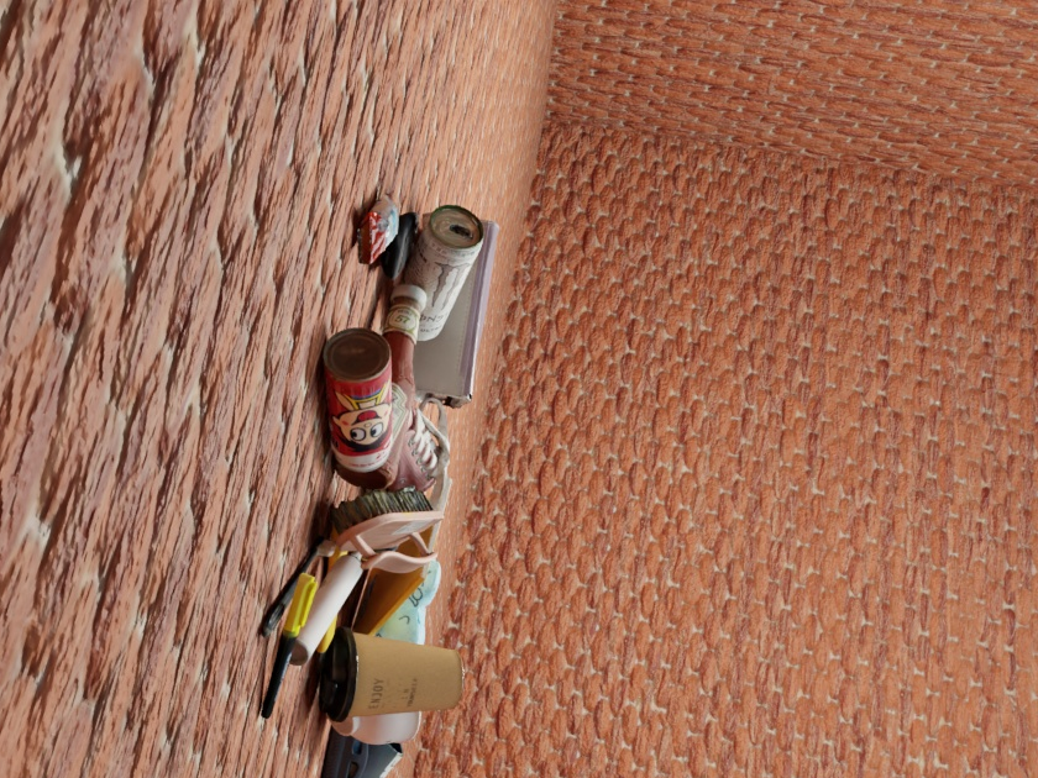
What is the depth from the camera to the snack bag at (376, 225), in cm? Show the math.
Opposite edges: (398, 206), (359, 260)
Actual size across the view ≈ 5.6 cm
Size in the image = √((398 − 359)² + (260 − 206)²) = 67 px
Focal length ≈ 1130 px
Distance from the camera = focal length × actual size ÷ size in the image = 1130 × 5.6 ÷ 67 = 94.4 cm
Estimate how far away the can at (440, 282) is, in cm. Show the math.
Opposite edges: (464, 208), (409, 339)
Actual size across the view ≈ 14.0 cm
Size in the image = √((464 − 409)² + (339 − 208)²) = 142 px
Distance from the camera = focal length × actual size ÷ size in the image = 1130 × 14.0 ÷ 142 = 111.4 cm
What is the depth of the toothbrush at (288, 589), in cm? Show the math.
Opposite edges: (326, 537), (261, 635)
Actual size across the view ≈ 9.4 cm
Size in the image = √((326 − 261)² + (635 − 537)²) = 118 px
Distance from the camera = focal length × actual size ÷ size in the image = 1130 × 9.4 ÷ 118 = 90.0 cm
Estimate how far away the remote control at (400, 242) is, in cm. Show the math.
Opposite edges: (416, 213), (385, 276)
Actual size across the view ≈ 6.6 cm
Size in the image = √((416 − 385)² + (276 − 213)²) = 70 px
Distance from the camera = focal length × actual size ÷ size in the image = 1130 × 6.6 ÷ 70 = 106.5 cm
